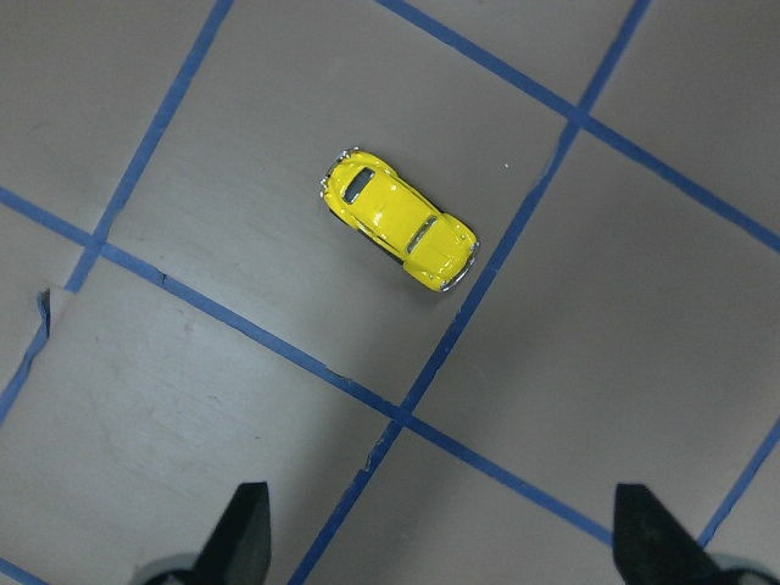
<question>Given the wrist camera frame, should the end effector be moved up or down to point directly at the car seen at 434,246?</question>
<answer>Up.</answer>
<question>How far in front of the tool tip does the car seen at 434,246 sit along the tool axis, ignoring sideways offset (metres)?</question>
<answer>Around 0.212 metres.</answer>
